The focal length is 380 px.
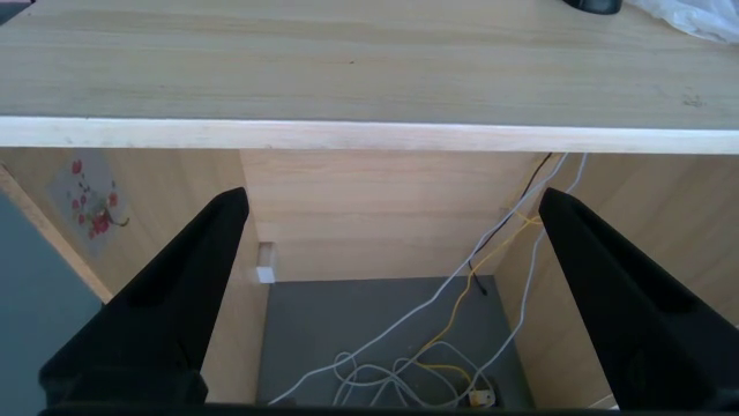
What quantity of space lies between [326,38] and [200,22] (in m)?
0.10

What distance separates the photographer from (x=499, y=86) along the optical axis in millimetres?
255

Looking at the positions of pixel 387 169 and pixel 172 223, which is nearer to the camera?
pixel 172 223

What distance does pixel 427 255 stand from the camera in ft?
3.88

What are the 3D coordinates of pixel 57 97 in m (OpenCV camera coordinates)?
(-0.179, -0.070, 0.219)

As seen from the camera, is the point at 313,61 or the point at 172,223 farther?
the point at 172,223

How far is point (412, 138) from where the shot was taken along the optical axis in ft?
0.74

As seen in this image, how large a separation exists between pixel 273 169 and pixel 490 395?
0.84 m

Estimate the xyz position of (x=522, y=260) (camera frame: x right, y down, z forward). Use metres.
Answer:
(0.446, 0.124, 1.087)

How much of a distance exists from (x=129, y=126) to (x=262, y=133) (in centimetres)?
7.4

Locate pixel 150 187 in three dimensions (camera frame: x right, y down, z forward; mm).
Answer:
(-244, -33, 427)

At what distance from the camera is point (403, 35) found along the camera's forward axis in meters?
0.29

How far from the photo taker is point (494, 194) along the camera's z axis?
1.01 m

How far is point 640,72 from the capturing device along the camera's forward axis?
280 mm

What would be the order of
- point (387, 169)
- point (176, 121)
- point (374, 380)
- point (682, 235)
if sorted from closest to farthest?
point (176, 121), point (682, 235), point (387, 169), point (374, 380)

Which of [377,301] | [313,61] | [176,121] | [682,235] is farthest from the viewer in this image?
[377,301]

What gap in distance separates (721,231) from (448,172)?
0.51 meters

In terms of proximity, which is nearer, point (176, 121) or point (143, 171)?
point (176, 121)

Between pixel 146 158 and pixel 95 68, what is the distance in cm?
19.7

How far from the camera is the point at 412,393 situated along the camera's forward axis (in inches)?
41.13

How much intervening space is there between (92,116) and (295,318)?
1.00 metres

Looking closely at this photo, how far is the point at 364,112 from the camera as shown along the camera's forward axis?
225 mm

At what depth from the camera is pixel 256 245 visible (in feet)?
3.40
